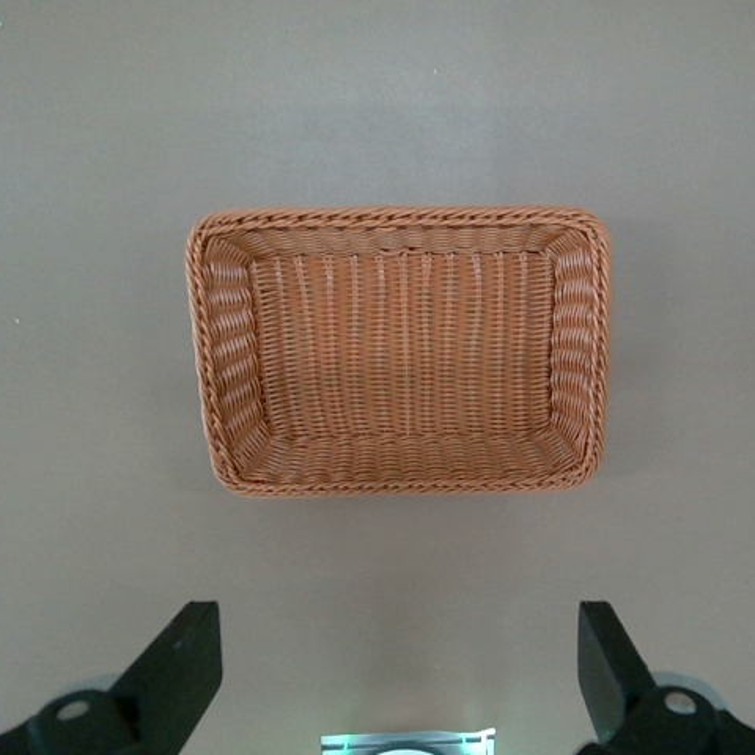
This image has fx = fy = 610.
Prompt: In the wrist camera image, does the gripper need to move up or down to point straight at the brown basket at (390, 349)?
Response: up

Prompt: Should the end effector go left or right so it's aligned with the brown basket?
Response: left

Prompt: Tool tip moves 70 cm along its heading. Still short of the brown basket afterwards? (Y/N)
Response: N.

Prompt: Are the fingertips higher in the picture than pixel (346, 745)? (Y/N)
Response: Y.

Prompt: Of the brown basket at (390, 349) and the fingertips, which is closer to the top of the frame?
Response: The brown basket at (390, 349).

